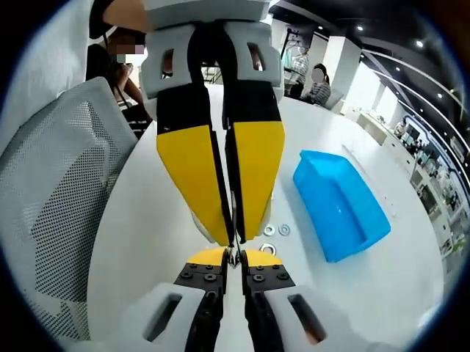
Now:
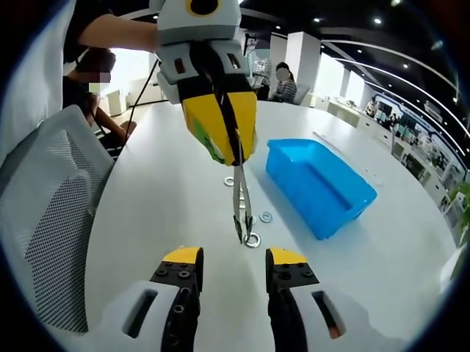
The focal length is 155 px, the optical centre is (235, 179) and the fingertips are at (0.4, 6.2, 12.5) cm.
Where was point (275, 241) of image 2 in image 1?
[288, 257]
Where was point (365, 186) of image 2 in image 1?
[381, 216]
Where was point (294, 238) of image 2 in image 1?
[307, 257]
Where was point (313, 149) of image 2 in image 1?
[342, 166]
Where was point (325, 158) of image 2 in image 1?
[351, 178]
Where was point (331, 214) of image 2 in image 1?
[345, 239]
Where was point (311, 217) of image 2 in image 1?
[325, 238]
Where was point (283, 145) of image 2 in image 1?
[314, 157]
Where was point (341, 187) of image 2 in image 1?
[359, 212]
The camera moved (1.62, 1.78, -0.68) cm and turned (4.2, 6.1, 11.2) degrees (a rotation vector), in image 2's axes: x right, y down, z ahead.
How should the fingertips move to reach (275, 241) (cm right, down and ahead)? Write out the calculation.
Same point in image 1: (288, 257)
Lens distortion: too large to triangulate
Depth ~ 15.8 cm
Right of the camera ~ 4.4 cm
Down from the camera ~ 6.9 cm
From the fingertips = (right, down, depth) - fingertips = (4.4, 6.9, 15.8) - (0.4, 6.2, 12.5) = (4.0, 0.7, 3.3) cm
Between the fingers? no
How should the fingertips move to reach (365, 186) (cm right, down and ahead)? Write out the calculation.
Same point in image 1: (381, 216)
Lens distortion: too large to triangulate
Depth ~ 17.8 cm
Right of the camera ~ 20.0 cm
Down from the camera ~ 1.1 cm
From the fingertips = (right, down, depth) - fingertips = (20.0, 1.1, 17.8) - (0.4, 6.2, 12.5) = (19.6, -5.1, 5.3) cm
Between the fingers? no
